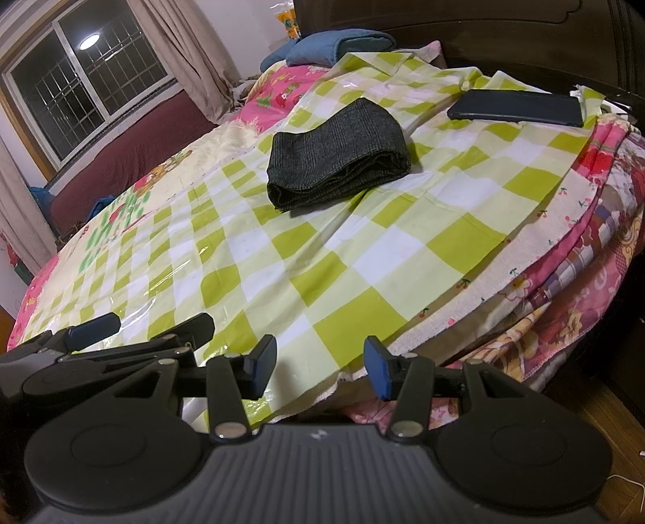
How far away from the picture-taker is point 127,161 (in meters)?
1.837

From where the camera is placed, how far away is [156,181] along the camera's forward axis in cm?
99.4

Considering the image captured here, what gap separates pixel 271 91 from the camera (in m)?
0.870

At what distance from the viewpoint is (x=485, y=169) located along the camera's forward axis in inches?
10.80

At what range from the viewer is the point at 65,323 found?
20.46 inches

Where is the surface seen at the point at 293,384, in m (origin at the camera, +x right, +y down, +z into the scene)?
(-0.017, 0.081, 0.200)

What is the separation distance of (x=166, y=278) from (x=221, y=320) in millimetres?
197

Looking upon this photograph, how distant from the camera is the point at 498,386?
0.070 m

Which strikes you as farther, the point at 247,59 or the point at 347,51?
the point at 247,59

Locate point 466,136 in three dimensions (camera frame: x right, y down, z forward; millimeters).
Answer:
(212, -188, 359)

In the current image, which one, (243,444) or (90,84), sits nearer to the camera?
(243,444)

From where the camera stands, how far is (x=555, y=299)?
0.197 metres

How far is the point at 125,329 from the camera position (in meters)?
0.392

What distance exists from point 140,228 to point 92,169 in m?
1.779

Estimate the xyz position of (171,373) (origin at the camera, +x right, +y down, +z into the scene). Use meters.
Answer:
(-0.042, 0.030, 0.076)

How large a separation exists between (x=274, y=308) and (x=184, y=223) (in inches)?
15.45

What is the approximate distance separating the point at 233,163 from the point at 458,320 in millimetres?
697

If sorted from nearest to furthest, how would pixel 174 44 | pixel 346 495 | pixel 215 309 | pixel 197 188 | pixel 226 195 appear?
pixel 346 495 < pixel 215 309 < pixel 226 195 < pixel 197 188 < pixel 174 44

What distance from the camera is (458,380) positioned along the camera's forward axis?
0.081 m

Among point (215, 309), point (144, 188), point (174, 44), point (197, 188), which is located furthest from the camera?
point (174, 44)

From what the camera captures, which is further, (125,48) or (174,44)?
(125,48)

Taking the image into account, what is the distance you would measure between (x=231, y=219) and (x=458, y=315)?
1.282 ft

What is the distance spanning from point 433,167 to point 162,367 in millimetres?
366
